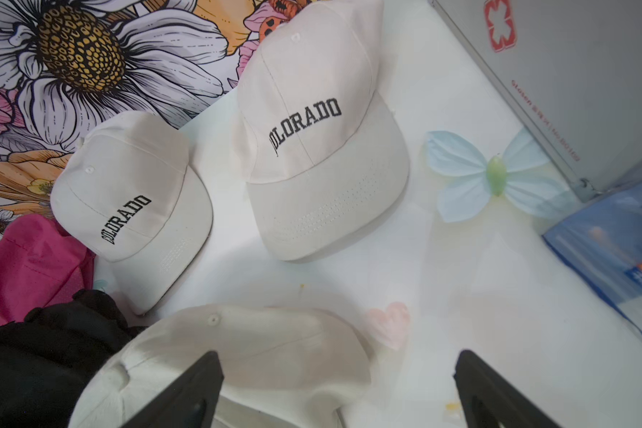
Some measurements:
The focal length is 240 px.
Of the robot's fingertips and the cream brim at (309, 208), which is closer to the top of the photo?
The cream brim at (309, 208).

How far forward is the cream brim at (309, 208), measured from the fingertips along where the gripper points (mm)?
155

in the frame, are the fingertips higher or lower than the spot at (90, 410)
Higher.

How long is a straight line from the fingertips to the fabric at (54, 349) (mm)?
289

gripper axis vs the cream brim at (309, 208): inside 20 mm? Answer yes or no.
No.

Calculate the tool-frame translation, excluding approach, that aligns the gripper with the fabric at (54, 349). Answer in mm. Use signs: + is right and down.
(-257, 105)

